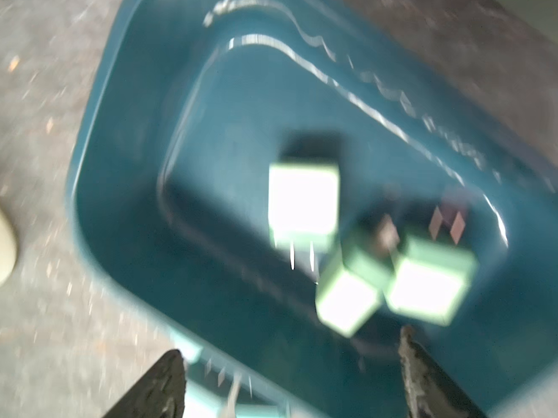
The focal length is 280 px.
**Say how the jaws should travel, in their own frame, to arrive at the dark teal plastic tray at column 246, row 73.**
29 millimeters to the left / 83 millimeters up / 130 millimeters forward

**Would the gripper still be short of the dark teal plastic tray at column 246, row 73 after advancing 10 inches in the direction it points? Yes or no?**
No

